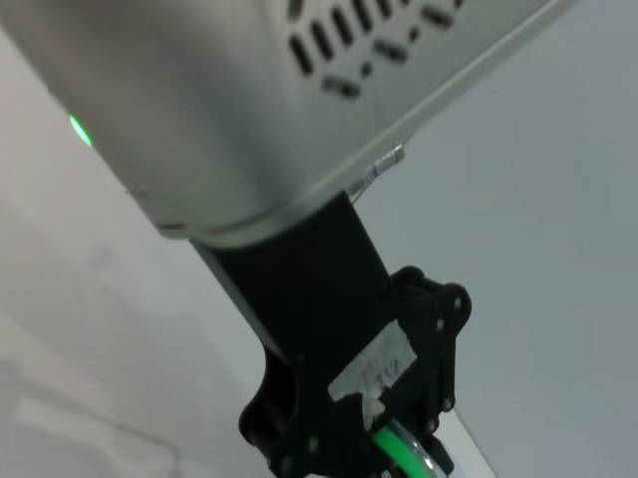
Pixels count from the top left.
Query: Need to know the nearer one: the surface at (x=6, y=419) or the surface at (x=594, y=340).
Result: surface at (x=6, y=419)
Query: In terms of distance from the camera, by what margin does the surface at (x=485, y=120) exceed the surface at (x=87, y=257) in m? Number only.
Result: 0.180
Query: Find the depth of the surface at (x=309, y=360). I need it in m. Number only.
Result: 0.137
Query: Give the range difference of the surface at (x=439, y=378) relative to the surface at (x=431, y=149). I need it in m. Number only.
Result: -0.304
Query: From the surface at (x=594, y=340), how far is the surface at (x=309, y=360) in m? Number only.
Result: 0.296
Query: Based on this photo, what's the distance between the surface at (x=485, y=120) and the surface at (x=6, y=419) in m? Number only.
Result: 0.344
